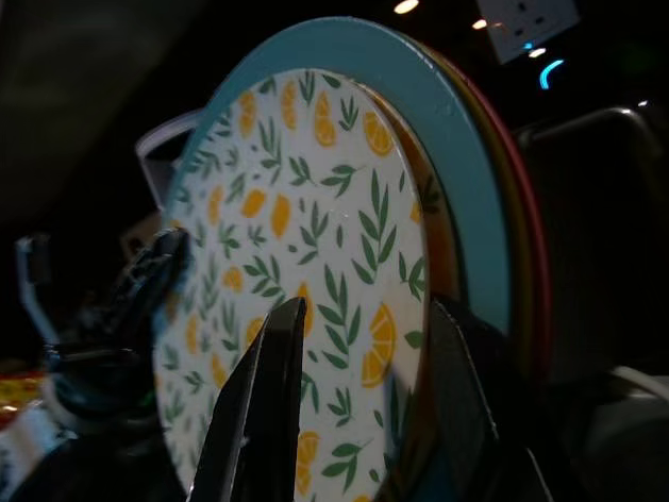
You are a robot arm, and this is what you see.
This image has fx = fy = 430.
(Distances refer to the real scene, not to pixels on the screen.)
What's the straight distance from the spot at pixel <344, 63> over to the spot at pixel <310, 400>? Tell me briefly. Answer: approx 12.4 cm
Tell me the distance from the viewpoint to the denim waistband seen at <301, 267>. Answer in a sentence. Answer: I can't find the denim waistband in this picture.
camera to the plate seen at <312, 273> distance pls
Answer in a sentence. Answer: It's 16.2 cm away.
